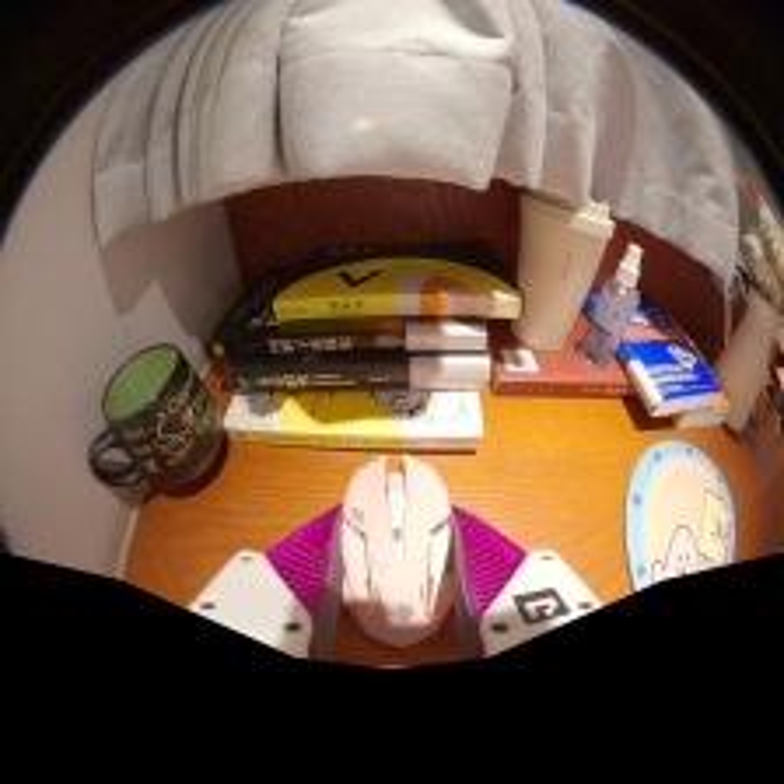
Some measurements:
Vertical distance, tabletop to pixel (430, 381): 41 millimetres
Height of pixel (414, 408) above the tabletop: 27 millimetres
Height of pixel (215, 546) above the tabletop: 0 millimetres
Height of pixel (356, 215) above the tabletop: 124 millimetres
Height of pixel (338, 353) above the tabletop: 56 millimetres
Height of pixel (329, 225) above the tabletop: 114 millimetres
